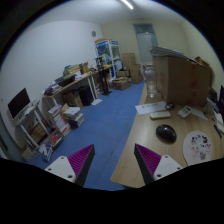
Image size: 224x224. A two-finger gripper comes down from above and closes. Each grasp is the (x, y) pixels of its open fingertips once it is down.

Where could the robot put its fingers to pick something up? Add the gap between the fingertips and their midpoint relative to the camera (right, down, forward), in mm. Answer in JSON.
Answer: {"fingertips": [[156, 111], [162, 120]], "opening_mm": 82, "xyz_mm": [256, 22, 420]}

